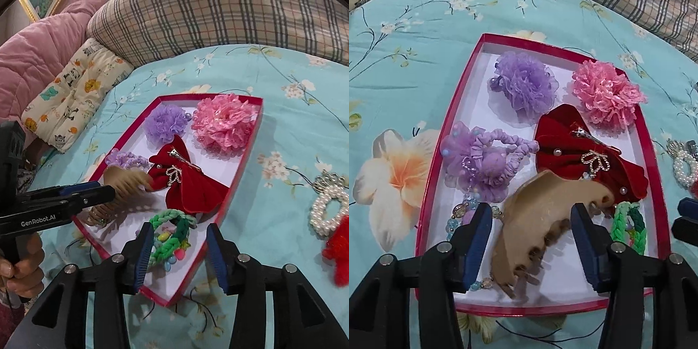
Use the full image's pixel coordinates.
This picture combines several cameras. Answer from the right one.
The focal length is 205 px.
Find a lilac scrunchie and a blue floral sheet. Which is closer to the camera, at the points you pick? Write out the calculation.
Lilac scrunchie: pixel (481, 164), depth ≈ 14.3 cm
Blue floral sheet: pixel (374, 70), depth ≈ 18.8 cm
Compare the depths: 14.3 < 18.8
Answer: lilac scrunchie
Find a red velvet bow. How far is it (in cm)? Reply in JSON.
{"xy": [583, 150], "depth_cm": 18.5}
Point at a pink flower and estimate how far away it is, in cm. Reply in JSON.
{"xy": [607, 94], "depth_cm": 21.4}
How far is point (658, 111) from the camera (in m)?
0.303
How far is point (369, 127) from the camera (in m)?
0.156
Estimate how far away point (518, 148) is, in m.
0.166
